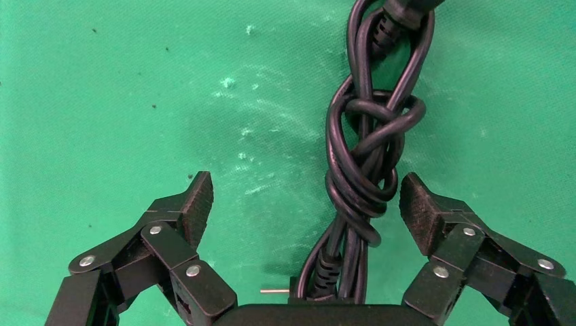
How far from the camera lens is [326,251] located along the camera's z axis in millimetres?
160

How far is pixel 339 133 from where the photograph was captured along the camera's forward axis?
0.136 m

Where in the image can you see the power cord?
(363, 170)

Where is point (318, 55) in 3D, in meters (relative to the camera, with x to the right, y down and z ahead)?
(0.015, -0.056, 0.147)

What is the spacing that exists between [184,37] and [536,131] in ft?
0.619

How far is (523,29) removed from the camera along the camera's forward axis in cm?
14.1

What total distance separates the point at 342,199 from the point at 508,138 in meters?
0.096

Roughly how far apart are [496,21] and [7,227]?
12.04 inches

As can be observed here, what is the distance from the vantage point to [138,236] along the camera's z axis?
0.107 metres

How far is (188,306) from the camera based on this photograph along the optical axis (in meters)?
0.086

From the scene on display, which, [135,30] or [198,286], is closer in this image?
[198,286]

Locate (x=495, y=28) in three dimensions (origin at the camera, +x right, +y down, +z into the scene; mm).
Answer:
(100, -67, 142)

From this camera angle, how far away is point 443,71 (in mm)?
148

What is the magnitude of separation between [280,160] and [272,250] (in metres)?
0.057

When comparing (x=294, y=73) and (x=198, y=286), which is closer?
(x=198, y=286)

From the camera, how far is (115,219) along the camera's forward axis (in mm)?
181

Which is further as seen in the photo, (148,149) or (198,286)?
(148,149)

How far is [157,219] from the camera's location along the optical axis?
0.114m
